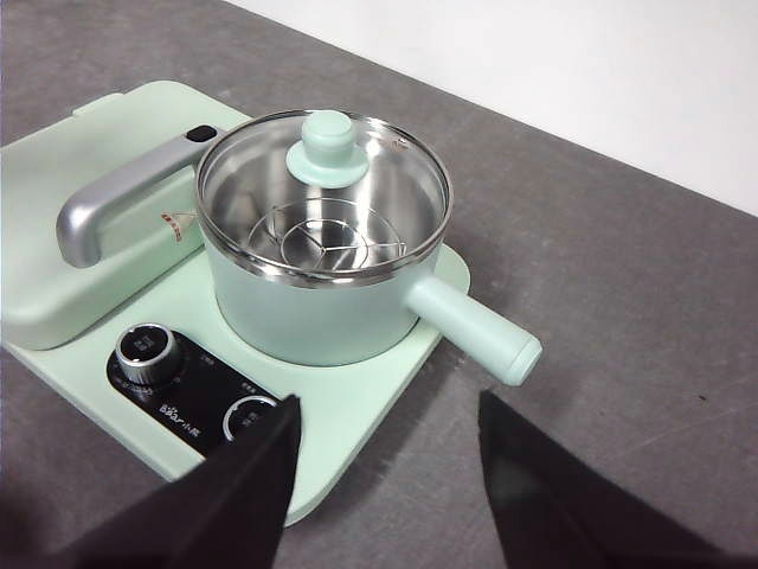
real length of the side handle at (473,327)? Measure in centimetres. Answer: Around 8.2 centimetres
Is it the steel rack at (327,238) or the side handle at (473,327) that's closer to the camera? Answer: The side handle
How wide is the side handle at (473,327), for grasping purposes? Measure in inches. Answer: Around 1.1 inches
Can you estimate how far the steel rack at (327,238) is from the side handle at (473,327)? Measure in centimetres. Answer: Around 12.7 centimetres
